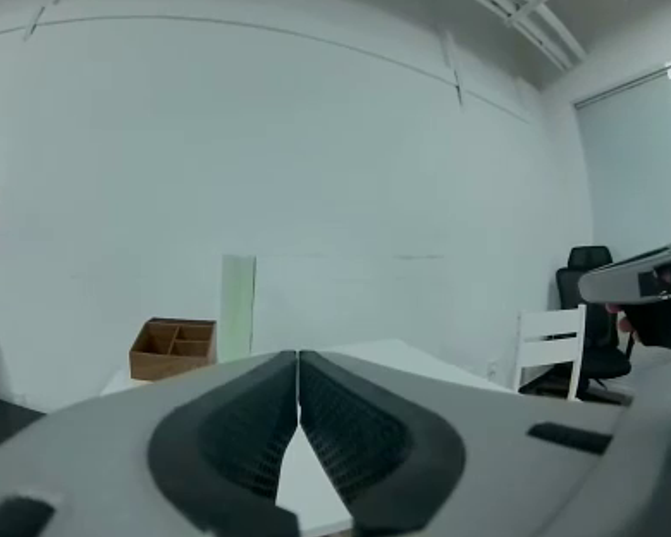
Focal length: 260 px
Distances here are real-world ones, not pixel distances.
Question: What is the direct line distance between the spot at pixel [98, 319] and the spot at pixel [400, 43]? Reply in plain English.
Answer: 202.3 centimetres or so.

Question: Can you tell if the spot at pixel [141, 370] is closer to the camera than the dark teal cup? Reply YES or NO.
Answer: This photo doesn't show any dark teal cup.

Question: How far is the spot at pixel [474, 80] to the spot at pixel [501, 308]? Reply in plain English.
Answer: That's roughly 153.7 centimetres.

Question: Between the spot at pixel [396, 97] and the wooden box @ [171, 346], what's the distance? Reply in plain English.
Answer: That's roughly 145.1 centimetres.

